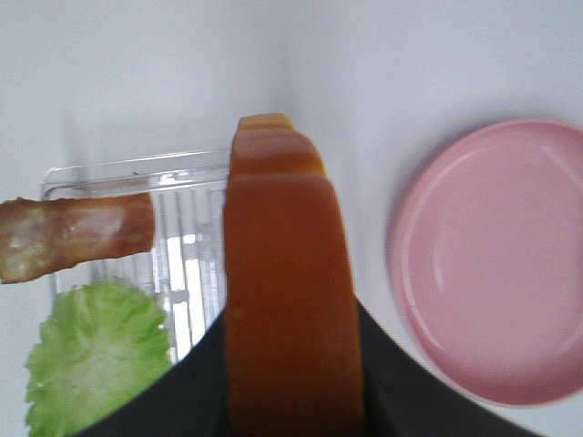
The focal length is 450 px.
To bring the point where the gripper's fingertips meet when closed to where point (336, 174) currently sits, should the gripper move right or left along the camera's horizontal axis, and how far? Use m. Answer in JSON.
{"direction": "right", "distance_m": 0.035}

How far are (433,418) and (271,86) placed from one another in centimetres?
29.2

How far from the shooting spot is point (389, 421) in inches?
2.46

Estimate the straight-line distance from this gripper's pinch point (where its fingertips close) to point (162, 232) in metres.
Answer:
0.222

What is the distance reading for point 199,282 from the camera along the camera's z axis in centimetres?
32.7

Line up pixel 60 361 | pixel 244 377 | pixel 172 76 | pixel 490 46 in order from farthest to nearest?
pixel 490 46
pixel 172 76
pixel 60 361
pixel 244 377

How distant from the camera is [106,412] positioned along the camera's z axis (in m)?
0.299

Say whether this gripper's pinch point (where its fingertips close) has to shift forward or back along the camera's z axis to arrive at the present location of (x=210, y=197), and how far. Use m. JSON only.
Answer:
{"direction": "forward", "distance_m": 0.206}

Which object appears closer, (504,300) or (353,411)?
(353,411)

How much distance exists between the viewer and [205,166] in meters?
0.326

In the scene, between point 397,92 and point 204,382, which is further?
point 397,92

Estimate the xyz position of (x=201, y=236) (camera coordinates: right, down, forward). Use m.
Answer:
(-0.064, 0.027, 0.327)

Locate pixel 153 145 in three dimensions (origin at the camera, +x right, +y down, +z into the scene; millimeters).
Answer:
(-97, -38, 322)

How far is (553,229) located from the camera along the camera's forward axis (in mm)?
348

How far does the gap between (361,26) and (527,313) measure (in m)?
0.252

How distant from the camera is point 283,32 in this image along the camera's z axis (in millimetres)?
330

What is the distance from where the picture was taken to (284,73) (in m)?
0.331

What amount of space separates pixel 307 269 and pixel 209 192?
265 mm

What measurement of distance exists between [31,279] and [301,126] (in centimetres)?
19.8

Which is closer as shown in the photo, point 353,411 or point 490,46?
point 353,411

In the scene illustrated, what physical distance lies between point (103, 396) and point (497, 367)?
0.932 ft

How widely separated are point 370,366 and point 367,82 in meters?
0.287

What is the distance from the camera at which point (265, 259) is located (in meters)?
0.069

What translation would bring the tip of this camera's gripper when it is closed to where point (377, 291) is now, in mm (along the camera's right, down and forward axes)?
(67, 39, 222)

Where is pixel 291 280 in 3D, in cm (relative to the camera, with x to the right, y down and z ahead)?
(0.0, 1.2, 6.8)

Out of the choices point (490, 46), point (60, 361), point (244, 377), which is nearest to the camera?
point (244, 377)

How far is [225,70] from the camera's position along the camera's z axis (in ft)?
1.071
